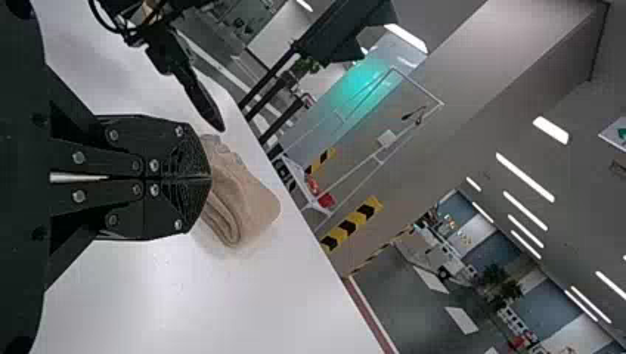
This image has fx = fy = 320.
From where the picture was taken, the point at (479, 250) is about one thousand three hundred fourteen centimetres away.
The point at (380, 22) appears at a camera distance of two hundred thirty centimetres.
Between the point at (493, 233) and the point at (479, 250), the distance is eighty-nine centimetres.
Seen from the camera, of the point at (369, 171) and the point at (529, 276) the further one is the point at (529, 276).
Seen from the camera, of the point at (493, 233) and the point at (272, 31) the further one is the point at (493, 233).
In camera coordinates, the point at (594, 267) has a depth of six hundred sixty-nine centimetres.
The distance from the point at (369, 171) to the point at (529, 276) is one thousand three hundred fifty-three centimetres.
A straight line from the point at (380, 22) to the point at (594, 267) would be seven hundred fifty-seven centimetres long.
